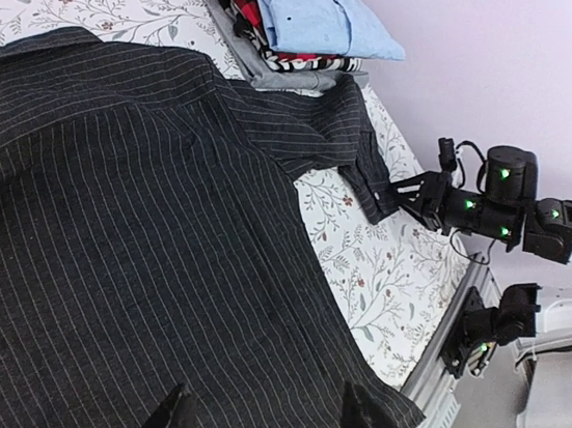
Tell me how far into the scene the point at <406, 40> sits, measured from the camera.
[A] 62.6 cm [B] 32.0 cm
A
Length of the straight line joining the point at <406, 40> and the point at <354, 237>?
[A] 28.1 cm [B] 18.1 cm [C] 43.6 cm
C
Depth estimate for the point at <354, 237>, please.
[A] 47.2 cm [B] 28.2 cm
A
